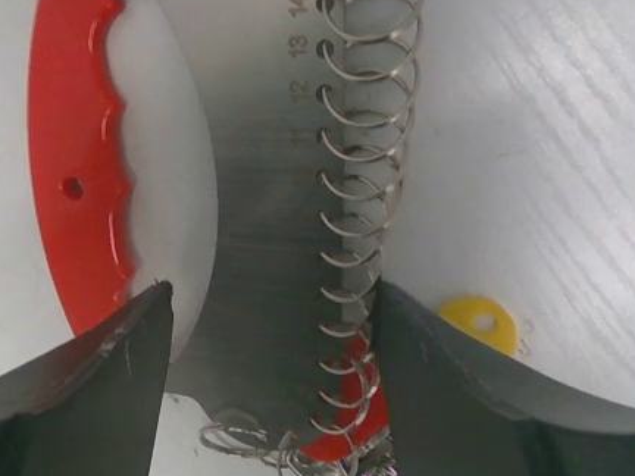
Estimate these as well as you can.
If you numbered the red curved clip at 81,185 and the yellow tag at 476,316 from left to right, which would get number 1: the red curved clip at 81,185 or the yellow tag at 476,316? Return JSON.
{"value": "the red curved clip"}

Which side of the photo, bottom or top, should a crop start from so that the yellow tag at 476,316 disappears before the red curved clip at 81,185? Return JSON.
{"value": "bottom"}

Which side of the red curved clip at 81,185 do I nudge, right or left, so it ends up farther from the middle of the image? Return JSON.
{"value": "right"}

